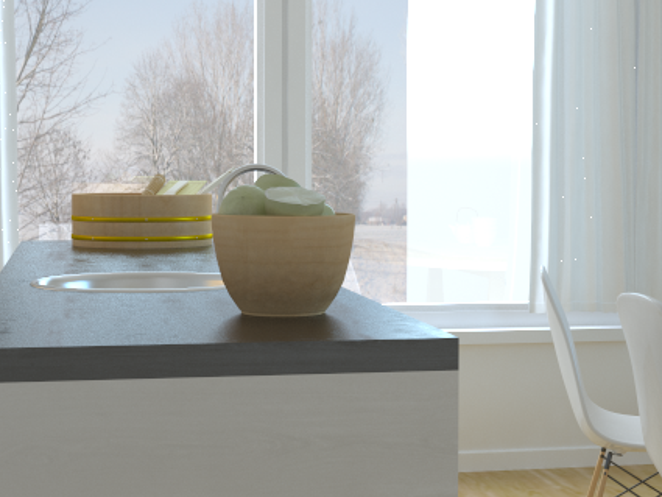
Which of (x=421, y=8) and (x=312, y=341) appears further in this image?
(x=421, y=8)

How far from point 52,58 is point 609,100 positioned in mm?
2084

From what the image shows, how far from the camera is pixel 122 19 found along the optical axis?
199 inches

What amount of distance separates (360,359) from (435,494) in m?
0.19

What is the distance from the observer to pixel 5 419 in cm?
159

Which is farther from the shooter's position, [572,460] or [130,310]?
[572,460]

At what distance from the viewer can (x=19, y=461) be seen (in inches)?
62.8

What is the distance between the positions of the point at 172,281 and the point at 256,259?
0.82 m

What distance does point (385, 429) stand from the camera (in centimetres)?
167

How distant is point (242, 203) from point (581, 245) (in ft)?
11.4

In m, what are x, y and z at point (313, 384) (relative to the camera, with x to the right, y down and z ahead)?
(-0.02, 0.16, 1.65)

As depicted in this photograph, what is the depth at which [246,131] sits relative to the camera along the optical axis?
515cm

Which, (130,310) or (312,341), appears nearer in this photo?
(312,341)

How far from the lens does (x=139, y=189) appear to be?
509 cm

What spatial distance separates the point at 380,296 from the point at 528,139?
846 millimetres

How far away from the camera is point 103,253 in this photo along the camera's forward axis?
3.36 meters

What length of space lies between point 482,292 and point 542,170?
53 cm

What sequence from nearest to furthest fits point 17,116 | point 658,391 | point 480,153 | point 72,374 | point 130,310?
point 72,374, point 130,310, point 658,391, point 17,116, point 480,153

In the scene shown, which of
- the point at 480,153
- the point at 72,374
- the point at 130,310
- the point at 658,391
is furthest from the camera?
the point at 480,153

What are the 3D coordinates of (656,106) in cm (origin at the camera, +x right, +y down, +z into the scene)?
(125, -55, 527)

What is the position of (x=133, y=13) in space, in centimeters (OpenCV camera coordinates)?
(-72, -86, 505)

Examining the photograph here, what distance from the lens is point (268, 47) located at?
201 inches

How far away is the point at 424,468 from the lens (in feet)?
5.53
